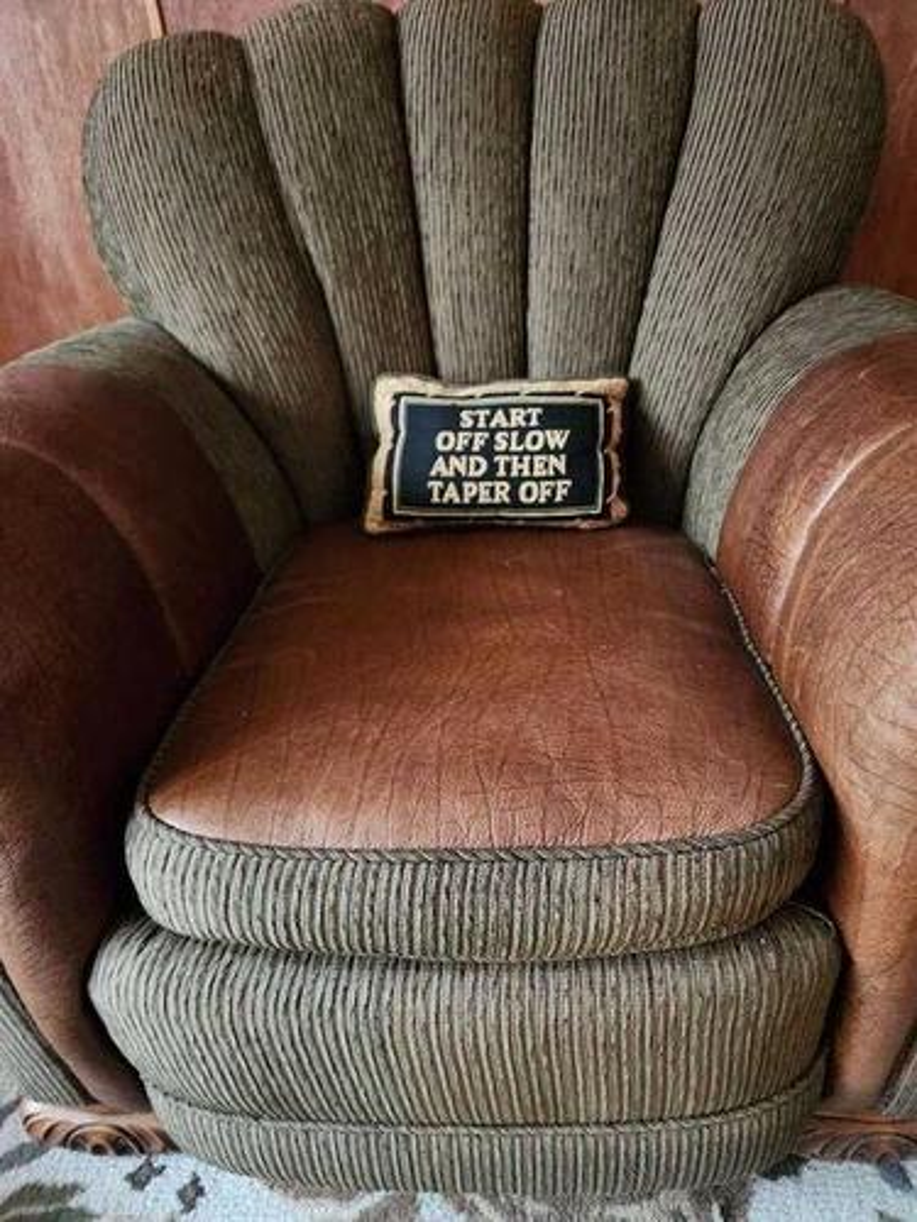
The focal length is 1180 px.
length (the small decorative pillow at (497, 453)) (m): 0.260
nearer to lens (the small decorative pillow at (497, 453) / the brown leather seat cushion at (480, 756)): brown leather seat cushion
